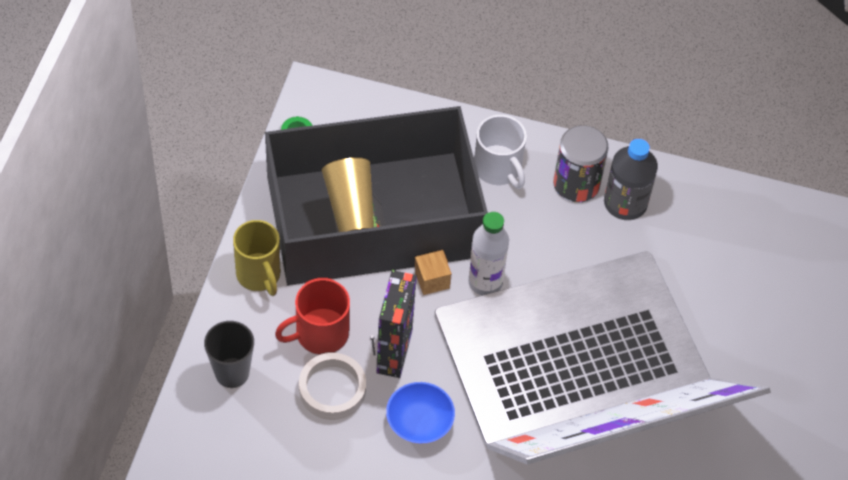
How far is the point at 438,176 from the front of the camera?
110.86 inches

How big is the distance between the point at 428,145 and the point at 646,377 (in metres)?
0.503

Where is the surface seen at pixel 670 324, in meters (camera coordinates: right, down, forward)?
(0.365, 0.125, 2.680)

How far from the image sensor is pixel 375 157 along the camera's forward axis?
280.8cm

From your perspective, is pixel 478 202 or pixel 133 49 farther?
pixel 133 49

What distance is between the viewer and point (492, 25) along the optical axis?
13.637 ft

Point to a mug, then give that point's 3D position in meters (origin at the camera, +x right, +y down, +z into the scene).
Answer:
[257,256], at (-0.251, 0.025, 2.722)

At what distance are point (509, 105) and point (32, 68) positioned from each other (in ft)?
3.504

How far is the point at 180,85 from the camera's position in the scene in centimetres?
402.6

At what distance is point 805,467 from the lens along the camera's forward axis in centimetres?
257.6

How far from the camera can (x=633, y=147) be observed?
268.4 centimetres

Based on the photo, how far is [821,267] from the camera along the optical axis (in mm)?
2759

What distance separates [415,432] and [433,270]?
0.252m

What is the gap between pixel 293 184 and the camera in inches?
110.08

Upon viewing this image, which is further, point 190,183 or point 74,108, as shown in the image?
point 190,183

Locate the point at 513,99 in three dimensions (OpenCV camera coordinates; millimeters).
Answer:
(200, -314, 4045)

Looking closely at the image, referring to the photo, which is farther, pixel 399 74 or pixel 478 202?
pixel 399 74

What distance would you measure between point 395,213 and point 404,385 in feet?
1.022
